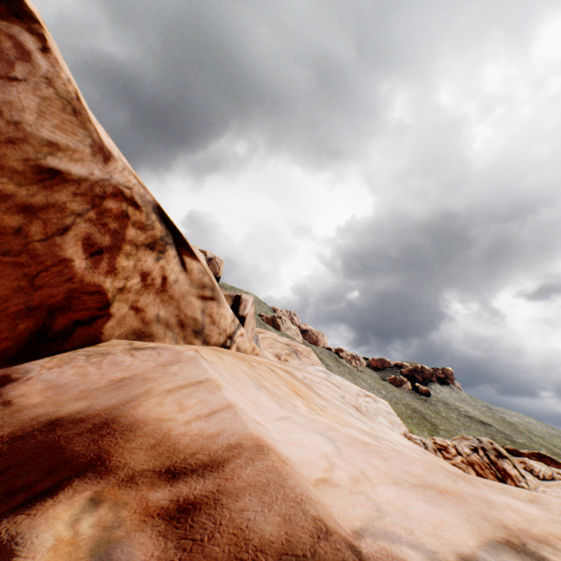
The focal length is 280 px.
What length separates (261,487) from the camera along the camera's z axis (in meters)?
1.85

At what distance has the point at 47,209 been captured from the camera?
5348mm

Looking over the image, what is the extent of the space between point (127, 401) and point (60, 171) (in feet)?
16.3

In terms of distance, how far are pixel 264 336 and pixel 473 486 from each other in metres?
26.2

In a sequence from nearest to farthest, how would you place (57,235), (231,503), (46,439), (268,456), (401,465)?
(231,503)
(268,456)
(46,439)
(401,465)
(57,235)

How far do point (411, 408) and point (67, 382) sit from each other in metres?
84.2

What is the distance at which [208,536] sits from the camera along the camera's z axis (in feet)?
5.04

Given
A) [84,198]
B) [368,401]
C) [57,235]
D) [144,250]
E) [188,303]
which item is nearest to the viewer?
[57,235]

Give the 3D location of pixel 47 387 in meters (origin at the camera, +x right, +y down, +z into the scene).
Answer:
(-3.33, 1.54, 4.02)

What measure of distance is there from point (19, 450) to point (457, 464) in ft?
185

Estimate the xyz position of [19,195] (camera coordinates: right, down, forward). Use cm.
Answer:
(-471, -153, 506)

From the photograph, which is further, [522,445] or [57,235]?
[522,445]

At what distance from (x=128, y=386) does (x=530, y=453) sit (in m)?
88.4

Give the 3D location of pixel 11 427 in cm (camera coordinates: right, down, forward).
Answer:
(-283, 155, 296)

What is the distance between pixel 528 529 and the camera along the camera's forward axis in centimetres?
236

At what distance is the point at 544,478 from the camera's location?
50281 mm

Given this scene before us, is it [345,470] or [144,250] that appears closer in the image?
[345,470]

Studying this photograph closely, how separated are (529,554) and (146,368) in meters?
4.50

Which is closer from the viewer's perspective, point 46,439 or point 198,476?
point 198,476

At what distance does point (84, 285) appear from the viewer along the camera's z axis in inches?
223

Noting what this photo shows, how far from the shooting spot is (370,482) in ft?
8.44

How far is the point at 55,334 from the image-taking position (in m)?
5.39

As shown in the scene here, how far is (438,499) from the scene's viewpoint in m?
2.55
